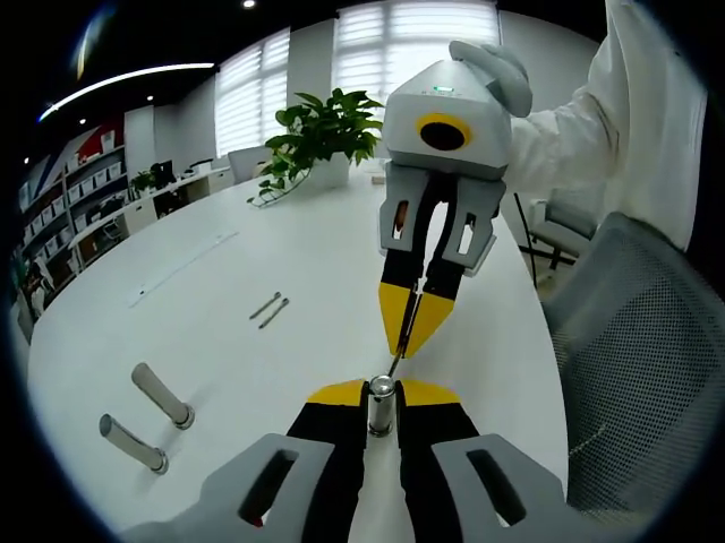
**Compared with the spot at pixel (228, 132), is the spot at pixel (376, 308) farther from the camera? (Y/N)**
N

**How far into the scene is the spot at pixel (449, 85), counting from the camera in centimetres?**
Depth: 8.1cm.

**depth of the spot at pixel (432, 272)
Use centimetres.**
Somewhere near 14.4cm.

